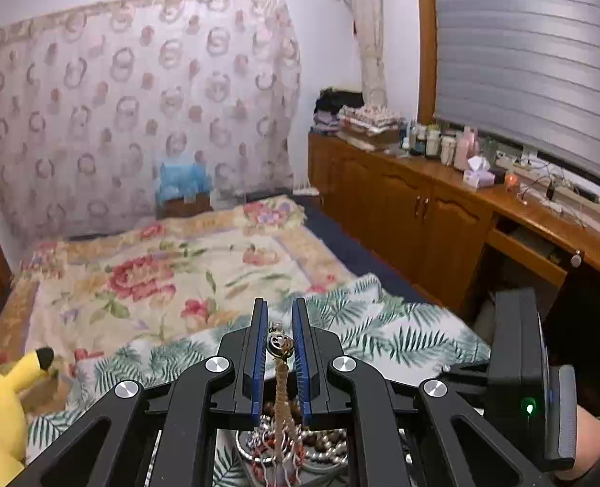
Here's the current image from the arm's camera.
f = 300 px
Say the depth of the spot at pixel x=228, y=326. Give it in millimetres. 777 mm
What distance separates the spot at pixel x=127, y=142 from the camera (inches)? 62.4 in
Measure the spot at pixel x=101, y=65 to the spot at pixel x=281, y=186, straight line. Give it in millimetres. 1589 mm
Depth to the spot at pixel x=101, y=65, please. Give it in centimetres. 125.9 cm
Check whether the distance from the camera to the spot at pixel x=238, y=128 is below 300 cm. yes
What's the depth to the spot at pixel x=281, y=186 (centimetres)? 222.9 cm
